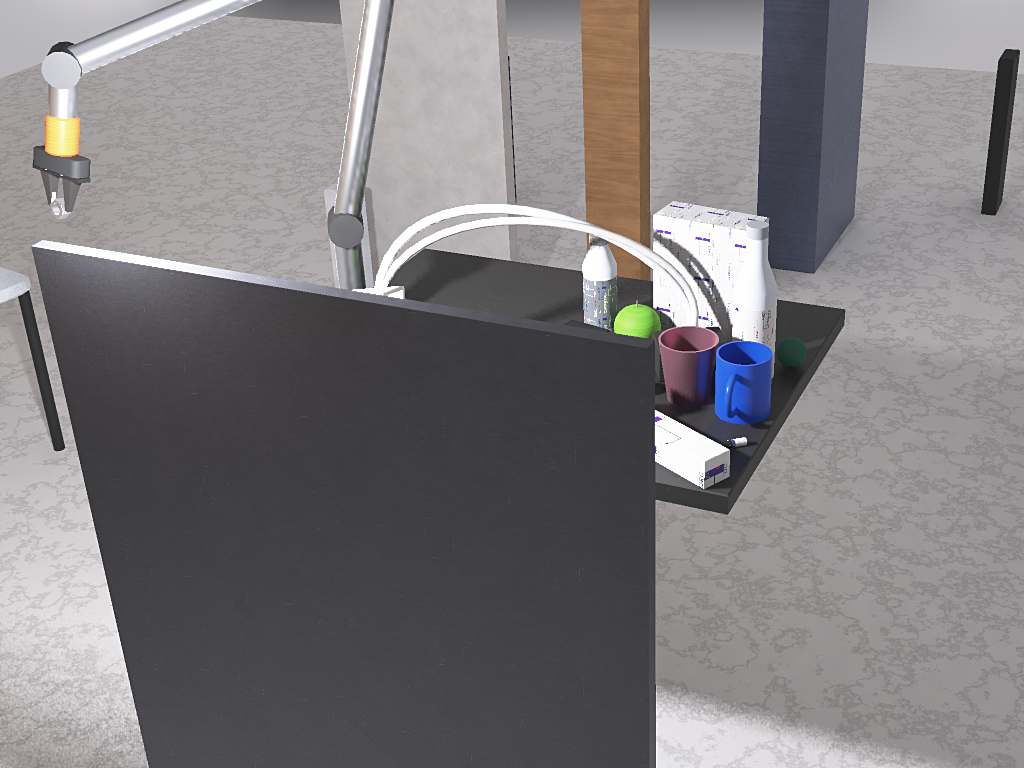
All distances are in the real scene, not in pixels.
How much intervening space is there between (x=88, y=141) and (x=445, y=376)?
15.371ft

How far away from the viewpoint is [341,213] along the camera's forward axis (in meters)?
2.063

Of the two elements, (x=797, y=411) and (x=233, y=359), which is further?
(x=797, y=411)

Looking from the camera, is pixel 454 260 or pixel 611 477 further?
pixel 454 260

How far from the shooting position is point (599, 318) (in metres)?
2.144

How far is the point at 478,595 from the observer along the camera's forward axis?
1.598 metres

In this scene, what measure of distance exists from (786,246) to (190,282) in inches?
114.90

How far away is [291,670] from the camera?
1805mm

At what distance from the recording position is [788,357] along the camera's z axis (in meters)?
2.023

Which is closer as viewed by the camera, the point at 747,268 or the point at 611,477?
the point at 611,477

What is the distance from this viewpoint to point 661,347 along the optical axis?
6.335 feet

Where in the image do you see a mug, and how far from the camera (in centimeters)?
[743,382], 187.9 centimeters

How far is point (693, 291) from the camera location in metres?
2.078

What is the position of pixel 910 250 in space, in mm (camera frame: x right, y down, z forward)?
(1230, -412, 4353)

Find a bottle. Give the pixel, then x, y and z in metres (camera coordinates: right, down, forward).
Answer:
(600, 284), at (0.133, -0.149, 2.117)

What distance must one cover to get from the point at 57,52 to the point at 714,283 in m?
0.971

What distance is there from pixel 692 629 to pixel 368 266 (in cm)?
160.9

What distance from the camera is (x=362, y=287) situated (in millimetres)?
2128

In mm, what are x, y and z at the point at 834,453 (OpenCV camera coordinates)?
(759, 164, 3321)
